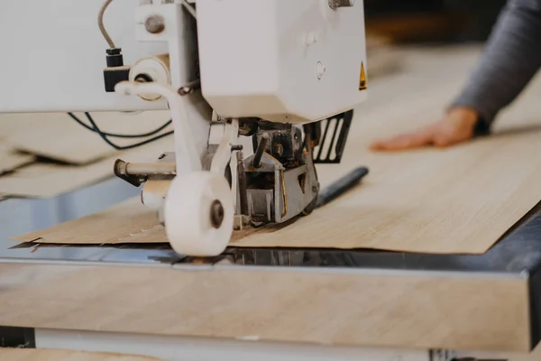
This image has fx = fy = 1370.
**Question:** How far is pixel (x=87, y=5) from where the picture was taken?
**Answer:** 170 centimetres

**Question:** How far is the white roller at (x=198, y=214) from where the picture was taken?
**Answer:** 154 centimetres

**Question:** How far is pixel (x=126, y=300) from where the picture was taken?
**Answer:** 162 centimetres

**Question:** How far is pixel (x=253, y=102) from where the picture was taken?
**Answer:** 158 centimetres

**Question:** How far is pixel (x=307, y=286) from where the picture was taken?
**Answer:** 155 centimetres

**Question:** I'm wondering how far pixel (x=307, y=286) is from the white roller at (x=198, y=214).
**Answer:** 15 centimetres

